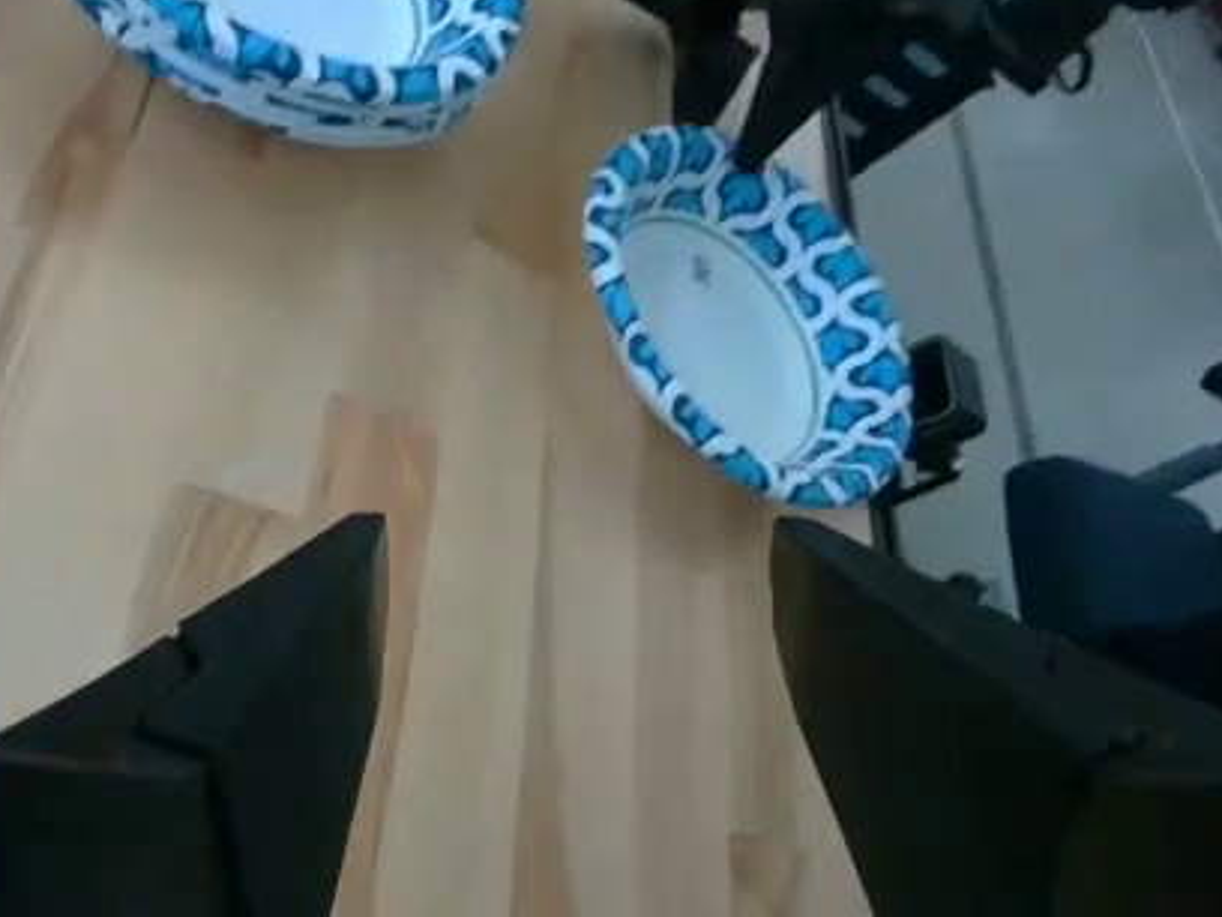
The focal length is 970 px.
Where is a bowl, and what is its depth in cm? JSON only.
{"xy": [735, 283], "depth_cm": 54.0}
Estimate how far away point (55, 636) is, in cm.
27.0
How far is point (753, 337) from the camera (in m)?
0.529
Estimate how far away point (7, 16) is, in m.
0.337
